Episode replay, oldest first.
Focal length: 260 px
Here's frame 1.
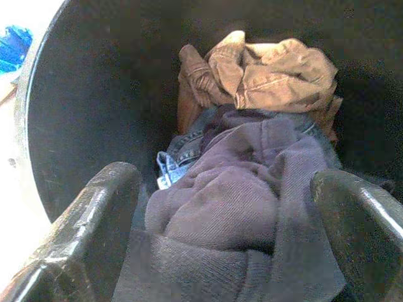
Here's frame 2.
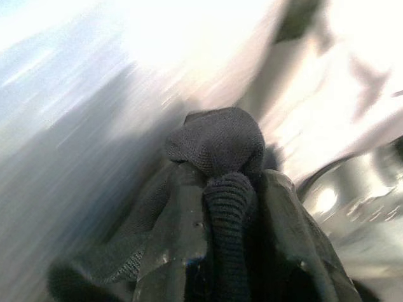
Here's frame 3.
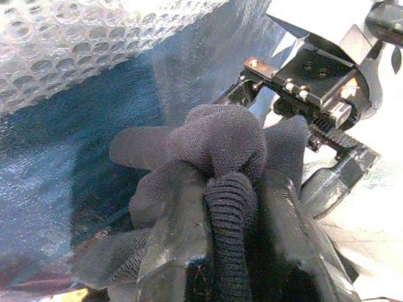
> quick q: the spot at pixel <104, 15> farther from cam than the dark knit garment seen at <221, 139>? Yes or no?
Yes.
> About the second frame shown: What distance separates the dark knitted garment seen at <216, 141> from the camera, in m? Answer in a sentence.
Relative to the camera, the dark knitted garment seen at <216, 141> sits at a depth of 0.085 m.
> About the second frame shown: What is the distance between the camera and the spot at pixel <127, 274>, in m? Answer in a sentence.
The distance between the lens and the spot at pixel <127, 274> is 0.081 m.
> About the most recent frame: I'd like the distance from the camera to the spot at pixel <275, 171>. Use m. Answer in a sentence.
From where the picture was taken, the spot at pixel <275, 171> is about 0.087 m away.
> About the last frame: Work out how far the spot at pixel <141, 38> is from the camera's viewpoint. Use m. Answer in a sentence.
The spot at pixel <141, 38> has a depth from the camera of 0.148 m.
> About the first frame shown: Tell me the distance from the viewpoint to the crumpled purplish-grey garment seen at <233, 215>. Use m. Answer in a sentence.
The distance between the camera and the crumpled purplish-grey garment seen at <233, 215> comes out to 0.109 m.
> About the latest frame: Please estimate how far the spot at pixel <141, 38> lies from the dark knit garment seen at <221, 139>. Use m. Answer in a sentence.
The spot at pixel <141, 38> and the dark knit garment seen at <221, 139> sit about 0.099 m from each other.
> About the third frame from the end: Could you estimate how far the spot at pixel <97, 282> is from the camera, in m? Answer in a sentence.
The range from the camera to the spot at pixel <97, 282> is 0.064 m.
